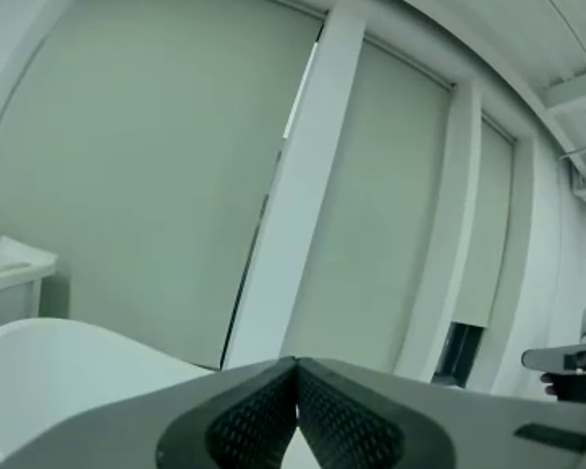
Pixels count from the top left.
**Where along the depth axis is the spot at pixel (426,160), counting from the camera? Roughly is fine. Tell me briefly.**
It's about 150 cm away.

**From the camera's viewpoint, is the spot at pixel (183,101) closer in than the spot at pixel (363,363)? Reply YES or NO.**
YES

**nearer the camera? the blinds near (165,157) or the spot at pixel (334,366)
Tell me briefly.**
The spot at pixel (334,366).

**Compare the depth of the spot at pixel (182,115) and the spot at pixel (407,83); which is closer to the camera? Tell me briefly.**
The spot at pixel (182,115) is in front.

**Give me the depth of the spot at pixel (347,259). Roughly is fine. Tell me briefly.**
Roughly 132 cm from the viewpoint.

